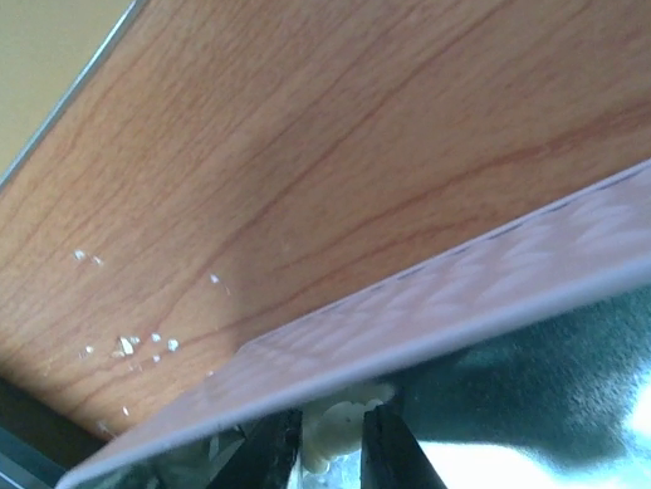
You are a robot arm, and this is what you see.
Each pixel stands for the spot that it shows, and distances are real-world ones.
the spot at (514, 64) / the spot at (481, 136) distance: 1.2 centimetres.
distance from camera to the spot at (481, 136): 8.4 centimetres.
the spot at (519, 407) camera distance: 8.9 centimetres.
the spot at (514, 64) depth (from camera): 8.0 centimetres.
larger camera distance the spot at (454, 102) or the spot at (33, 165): The spot at (33, 165).
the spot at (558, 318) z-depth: 8.4 centimetres.
